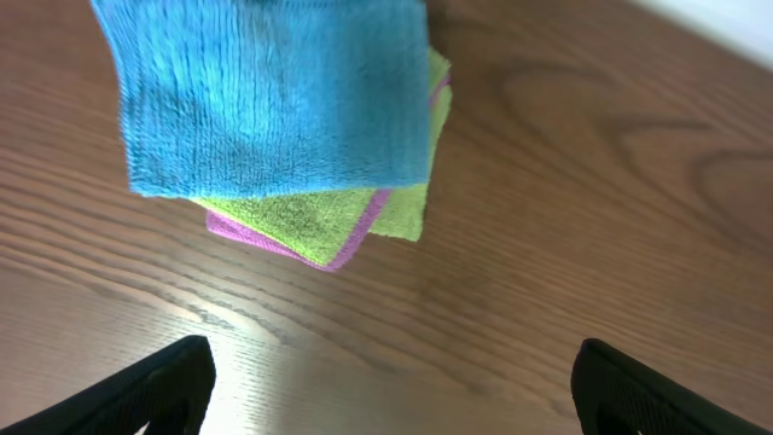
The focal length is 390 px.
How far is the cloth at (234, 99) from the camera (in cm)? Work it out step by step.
True size ≈ 15.4 cm
Edges: (121, 99), (425, 99)
Size in the image = 425 − 121 = 304 px
Depth = focal length × true size / size in the image = 390 × 15.4 / 304 = 19.8 cm
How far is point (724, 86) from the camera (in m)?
0.345
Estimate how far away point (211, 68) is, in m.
0.190
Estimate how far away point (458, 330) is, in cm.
32.8
